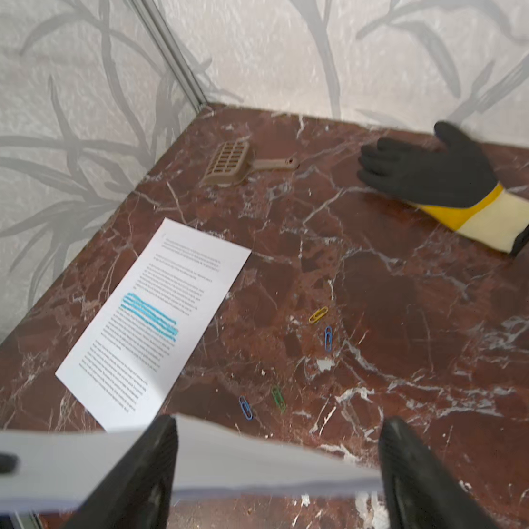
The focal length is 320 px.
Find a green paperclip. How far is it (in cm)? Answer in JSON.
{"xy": [275, 391], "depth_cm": 38.4}
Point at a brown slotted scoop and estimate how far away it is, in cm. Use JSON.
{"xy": [234, 163], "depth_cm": 59.7}
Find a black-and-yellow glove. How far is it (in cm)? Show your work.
Position in the image: (446, 182)
Endpoints: (436, 218), (476, 143)
Apparent size = sqrt((476 - 436)^2 + (218 - 143)^2) = 85 px
Real size ≈ 11.1 cm
Distance from the camera = focal length * real size / apparent size = 320 * 11.1 / 85 = 41.8 cm
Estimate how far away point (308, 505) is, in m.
0.317
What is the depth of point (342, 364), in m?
0.374
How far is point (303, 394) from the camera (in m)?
0.372
